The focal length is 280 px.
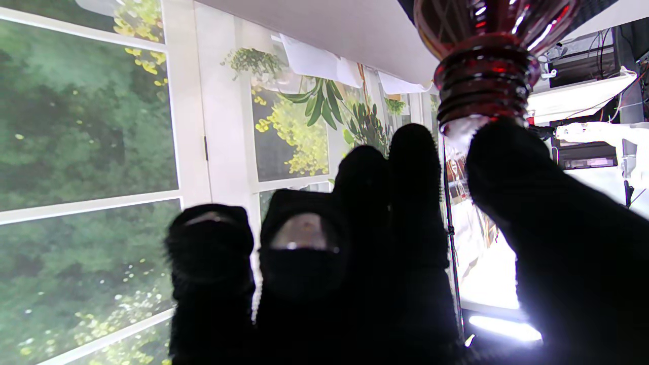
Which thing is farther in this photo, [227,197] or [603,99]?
[603,99]

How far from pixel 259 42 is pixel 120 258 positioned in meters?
0.409

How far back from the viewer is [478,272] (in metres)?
2.399

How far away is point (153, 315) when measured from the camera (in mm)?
382

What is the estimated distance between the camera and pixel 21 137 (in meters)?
0.285

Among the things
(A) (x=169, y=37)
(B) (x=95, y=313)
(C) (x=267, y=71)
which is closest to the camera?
(B) (x=95, y=313)

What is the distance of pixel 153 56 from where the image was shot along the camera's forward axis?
0.381 m

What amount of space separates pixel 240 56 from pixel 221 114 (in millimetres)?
111

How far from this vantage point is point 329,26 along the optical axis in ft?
1.763

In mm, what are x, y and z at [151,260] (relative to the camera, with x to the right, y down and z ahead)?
(-248, 110, 378)

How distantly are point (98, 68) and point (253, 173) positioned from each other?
254mm

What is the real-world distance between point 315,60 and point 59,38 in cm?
43.5

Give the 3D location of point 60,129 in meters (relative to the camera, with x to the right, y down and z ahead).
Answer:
(-0.308, -0.058, 0.309)

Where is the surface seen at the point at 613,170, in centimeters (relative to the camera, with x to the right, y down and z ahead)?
(262.2, -9.4, 252.9)

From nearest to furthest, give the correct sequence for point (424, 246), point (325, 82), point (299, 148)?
point (424, 246) < point (299, 148) < point (325, 82)

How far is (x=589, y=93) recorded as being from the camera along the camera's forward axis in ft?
5.102

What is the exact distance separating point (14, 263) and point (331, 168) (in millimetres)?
523

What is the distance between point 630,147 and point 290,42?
2.346m

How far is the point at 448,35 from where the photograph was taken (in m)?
0.105

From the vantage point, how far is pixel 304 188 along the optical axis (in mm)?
612

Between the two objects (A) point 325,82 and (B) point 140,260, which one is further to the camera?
(A) point 325,82

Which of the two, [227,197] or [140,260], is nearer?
[140,260]

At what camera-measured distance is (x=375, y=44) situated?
0.642 meters
